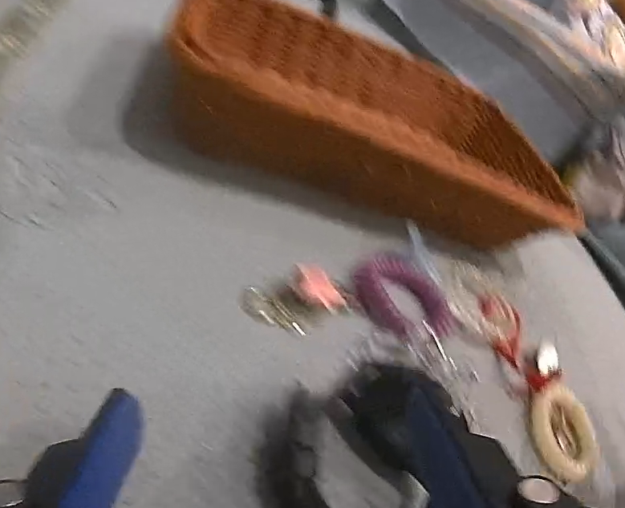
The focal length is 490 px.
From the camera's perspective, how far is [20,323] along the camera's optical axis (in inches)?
5.78

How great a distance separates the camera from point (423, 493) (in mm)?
171

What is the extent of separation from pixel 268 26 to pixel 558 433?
0.342 metres

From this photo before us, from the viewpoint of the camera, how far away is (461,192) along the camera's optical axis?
26.9 centimetres

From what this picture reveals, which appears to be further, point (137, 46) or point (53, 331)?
point (137, 46)

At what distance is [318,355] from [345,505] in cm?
6.5

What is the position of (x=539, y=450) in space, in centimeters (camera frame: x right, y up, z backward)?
(11.6, -9.7, -21.7)

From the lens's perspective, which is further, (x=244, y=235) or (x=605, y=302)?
(x=605, y=302)

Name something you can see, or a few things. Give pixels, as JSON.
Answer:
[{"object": "empty brown wicker basket", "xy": [339, 107]}, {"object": "cream ring", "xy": [562, 432]}, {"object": "black bracelet", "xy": [333, 486]}, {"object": "purple coil ring", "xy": [404, 292]}]

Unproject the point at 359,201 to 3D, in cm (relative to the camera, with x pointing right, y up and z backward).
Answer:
(2.8, 3.1, -29.3)

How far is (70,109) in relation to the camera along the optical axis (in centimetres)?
24.9

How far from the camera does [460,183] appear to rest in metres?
0.257

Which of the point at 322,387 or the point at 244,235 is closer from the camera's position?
the point at 322,387

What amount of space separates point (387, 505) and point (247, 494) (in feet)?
0.175

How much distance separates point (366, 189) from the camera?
0.280m

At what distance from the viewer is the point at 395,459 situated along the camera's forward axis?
6.77 inches

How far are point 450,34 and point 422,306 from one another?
794 mm

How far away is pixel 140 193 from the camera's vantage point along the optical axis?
0.224 m
